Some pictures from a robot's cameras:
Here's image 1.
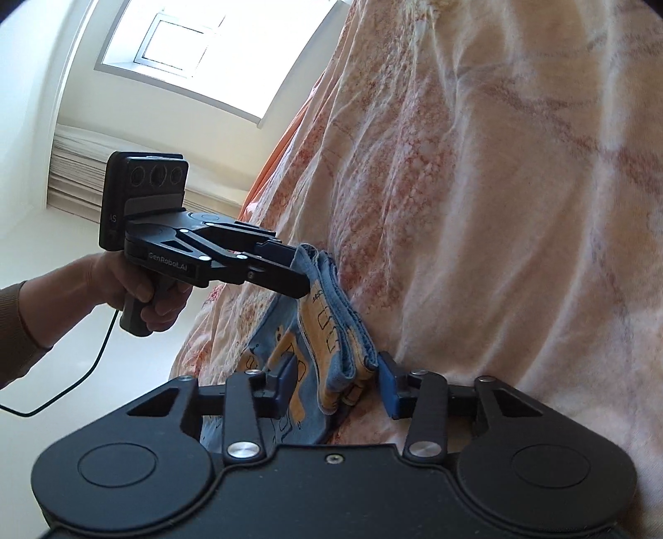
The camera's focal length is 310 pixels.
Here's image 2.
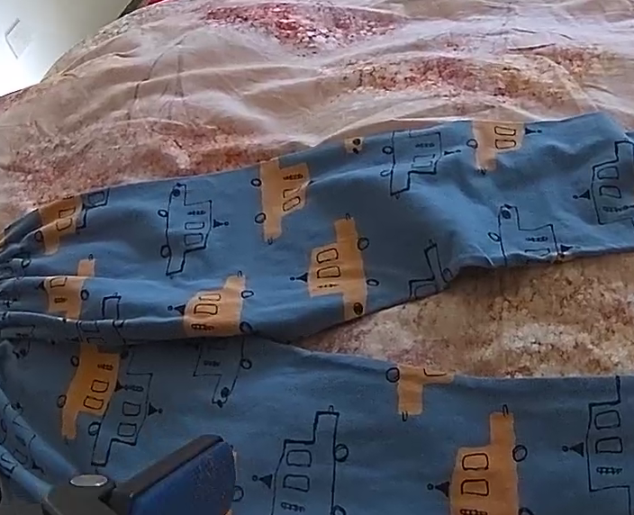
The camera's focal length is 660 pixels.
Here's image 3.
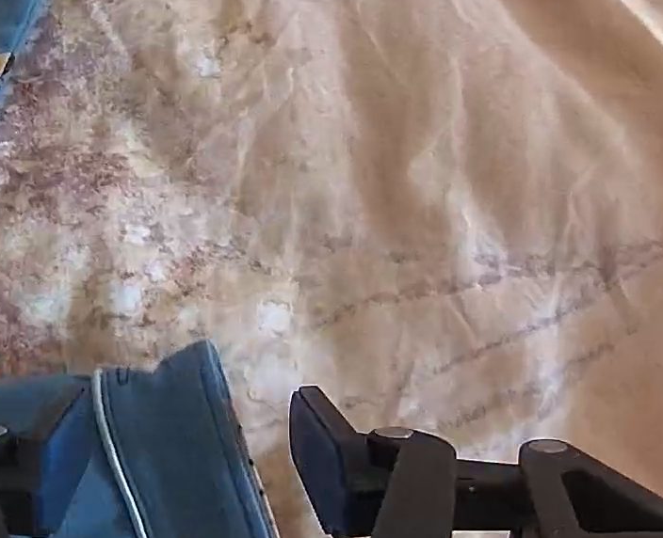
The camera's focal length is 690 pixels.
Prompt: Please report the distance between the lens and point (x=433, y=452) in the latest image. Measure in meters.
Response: approx. 0.10 m

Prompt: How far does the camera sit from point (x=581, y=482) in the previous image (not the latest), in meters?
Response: approx. 0.35 m

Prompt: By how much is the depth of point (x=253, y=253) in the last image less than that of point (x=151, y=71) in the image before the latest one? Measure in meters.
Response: 0.49 m

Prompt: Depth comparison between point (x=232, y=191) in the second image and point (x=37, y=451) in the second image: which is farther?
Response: point (x=232, y=191) in the second image

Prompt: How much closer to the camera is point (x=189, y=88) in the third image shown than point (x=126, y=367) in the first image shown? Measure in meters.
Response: 1.37 m

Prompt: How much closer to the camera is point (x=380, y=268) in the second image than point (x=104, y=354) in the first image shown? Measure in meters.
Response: 1.05 m

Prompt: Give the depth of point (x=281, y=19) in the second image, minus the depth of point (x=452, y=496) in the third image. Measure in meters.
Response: 0.69 m

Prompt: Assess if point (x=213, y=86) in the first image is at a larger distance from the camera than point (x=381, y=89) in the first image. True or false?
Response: true

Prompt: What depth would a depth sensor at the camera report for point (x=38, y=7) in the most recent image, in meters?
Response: approx. 0.22 m

